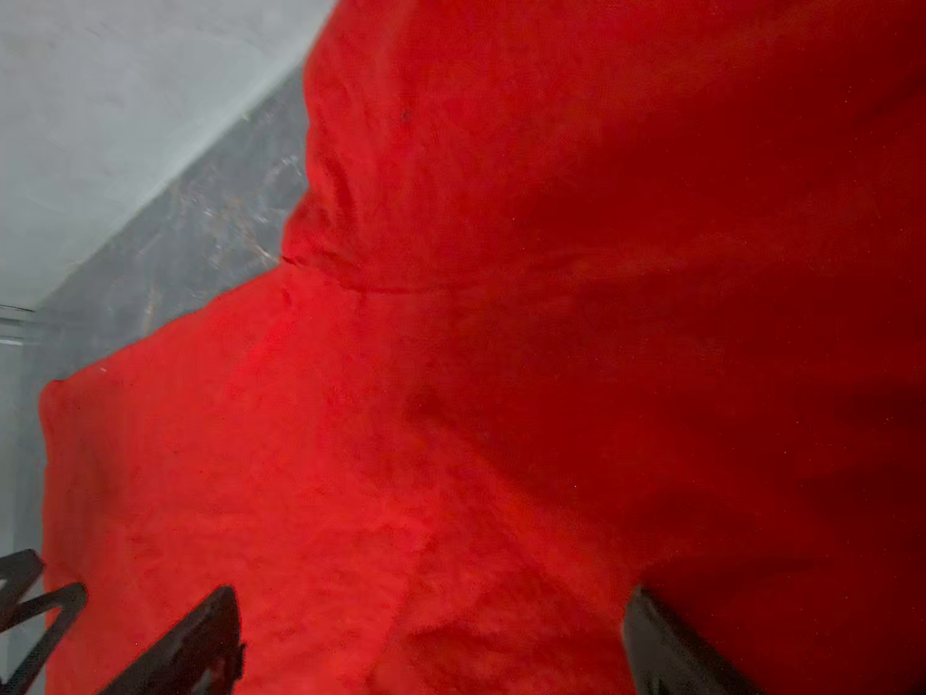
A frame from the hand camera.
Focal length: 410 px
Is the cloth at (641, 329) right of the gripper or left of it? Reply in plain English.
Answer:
Right.
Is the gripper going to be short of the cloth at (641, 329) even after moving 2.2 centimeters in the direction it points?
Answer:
Yes
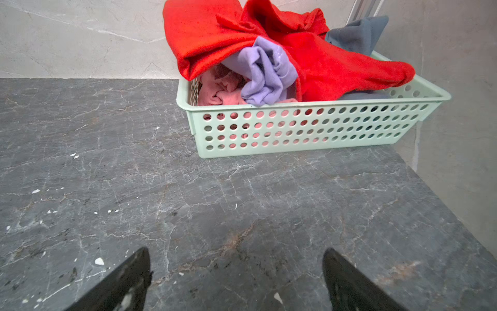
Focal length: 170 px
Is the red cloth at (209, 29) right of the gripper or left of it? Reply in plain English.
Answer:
Left.
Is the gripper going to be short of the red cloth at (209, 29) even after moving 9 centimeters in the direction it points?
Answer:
Yes
